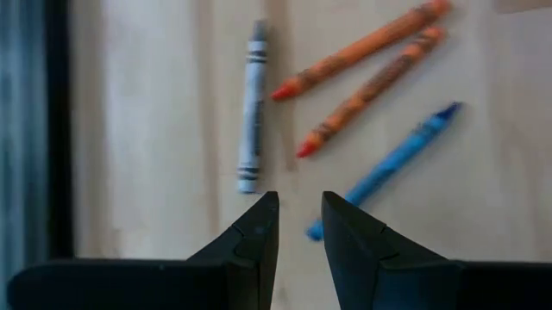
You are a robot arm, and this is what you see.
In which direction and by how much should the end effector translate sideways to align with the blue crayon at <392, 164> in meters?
0.043 right

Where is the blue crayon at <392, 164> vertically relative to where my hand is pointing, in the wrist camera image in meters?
0.008 up

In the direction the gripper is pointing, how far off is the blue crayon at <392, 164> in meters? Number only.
0.025

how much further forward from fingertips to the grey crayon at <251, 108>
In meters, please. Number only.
0.048

